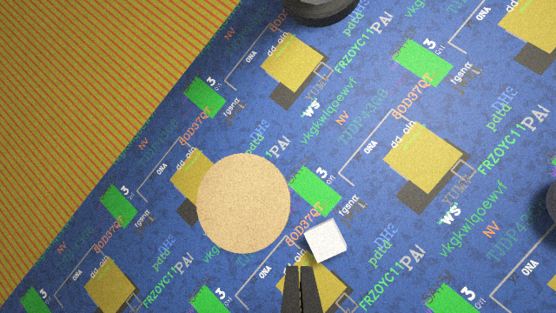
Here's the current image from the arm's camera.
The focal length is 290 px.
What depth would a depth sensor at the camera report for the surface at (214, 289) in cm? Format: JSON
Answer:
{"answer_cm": 30.4}
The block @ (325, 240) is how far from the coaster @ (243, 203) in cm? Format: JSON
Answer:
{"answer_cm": 9.4}
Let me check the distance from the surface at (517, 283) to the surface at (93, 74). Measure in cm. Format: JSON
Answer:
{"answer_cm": 162.0}
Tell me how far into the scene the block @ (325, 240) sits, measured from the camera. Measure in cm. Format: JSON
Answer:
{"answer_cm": 25.8}
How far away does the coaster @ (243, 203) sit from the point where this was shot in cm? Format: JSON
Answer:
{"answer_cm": 30.4}
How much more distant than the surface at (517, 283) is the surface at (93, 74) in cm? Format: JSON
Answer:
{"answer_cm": 111.4}
